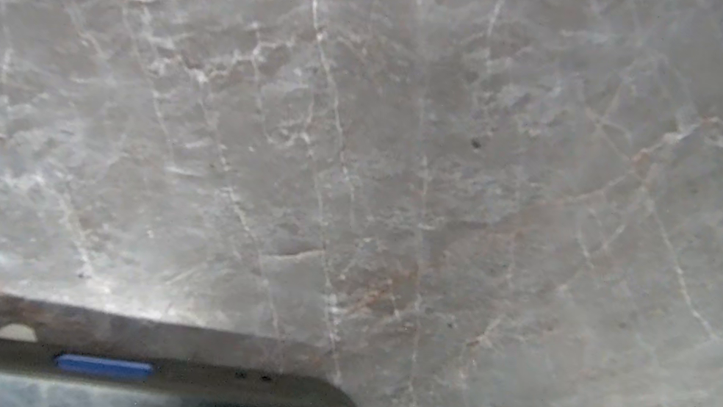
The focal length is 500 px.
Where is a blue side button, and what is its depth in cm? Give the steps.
Location: (103, 366)
Edge pixels: (55, 362), (151, 373)
Size in pixels = sqrt((151 - 55)^2 + (373 - 362)^2) = 97 px
Physical size: about 1.9 cm
Depth = focal length * physical size / size in pixels = 500 * 1.9 / 97 = 9.8 cm
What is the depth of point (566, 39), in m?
0.088
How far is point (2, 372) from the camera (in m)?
0.094
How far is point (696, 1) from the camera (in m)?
0.087
